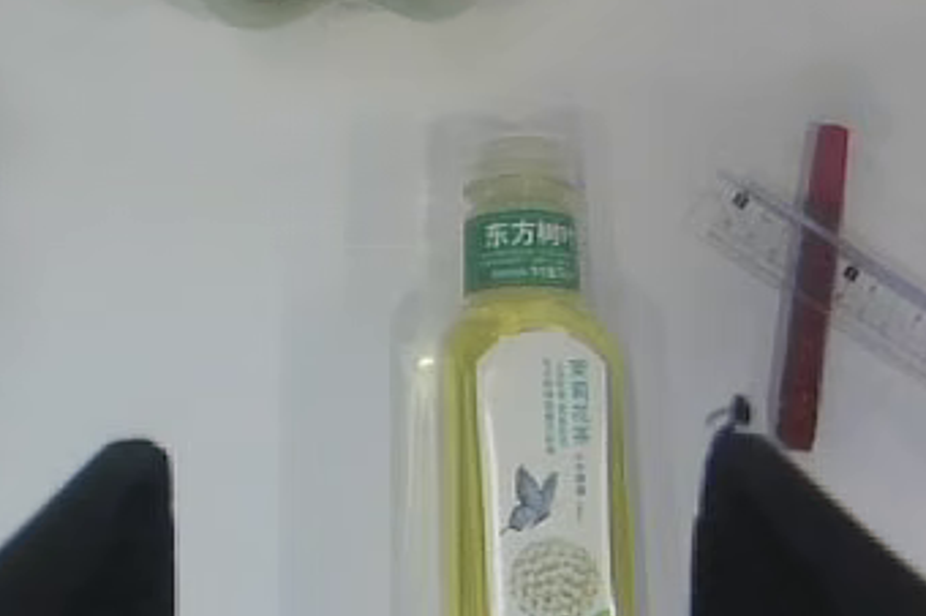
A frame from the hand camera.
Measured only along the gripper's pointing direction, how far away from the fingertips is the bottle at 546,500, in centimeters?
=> 26.0 cm
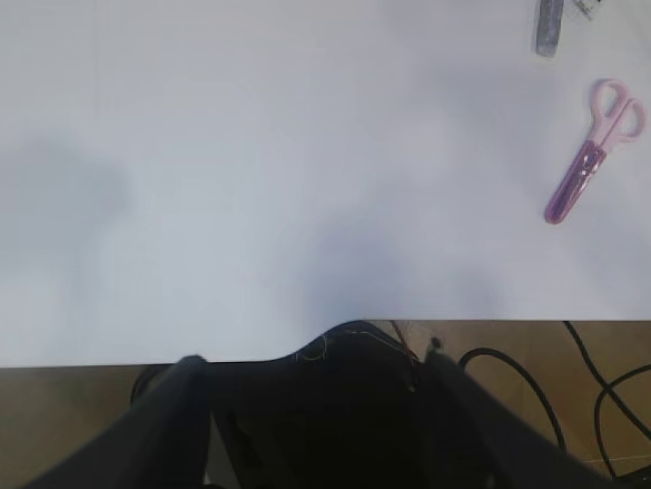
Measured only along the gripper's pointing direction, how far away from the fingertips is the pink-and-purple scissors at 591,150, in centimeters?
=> 30.8 cm
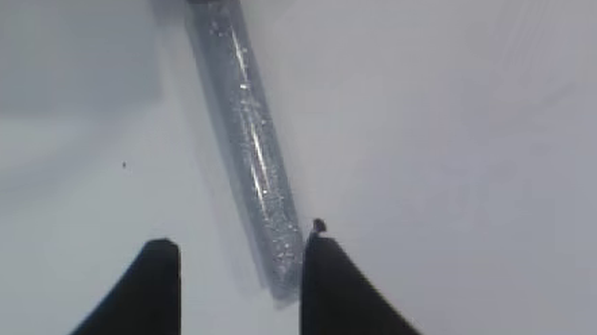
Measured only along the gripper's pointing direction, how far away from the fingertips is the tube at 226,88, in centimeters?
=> 7.5 cm
